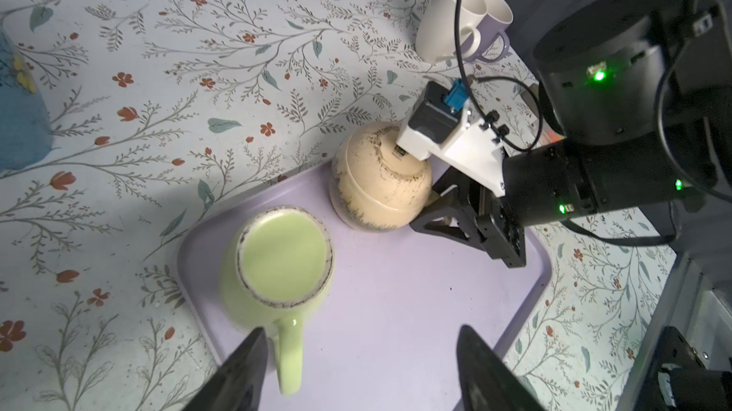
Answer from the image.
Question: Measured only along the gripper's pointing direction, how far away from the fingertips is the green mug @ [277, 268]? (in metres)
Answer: ~0.061m

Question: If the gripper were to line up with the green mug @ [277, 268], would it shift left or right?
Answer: Left

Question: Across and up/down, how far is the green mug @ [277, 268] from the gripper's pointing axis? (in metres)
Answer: 0.047m left / 0.024m down

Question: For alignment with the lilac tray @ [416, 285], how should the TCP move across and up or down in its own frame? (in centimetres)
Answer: 6.3cm right / 13.8cm down

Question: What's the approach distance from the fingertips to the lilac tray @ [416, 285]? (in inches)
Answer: ~6.3in

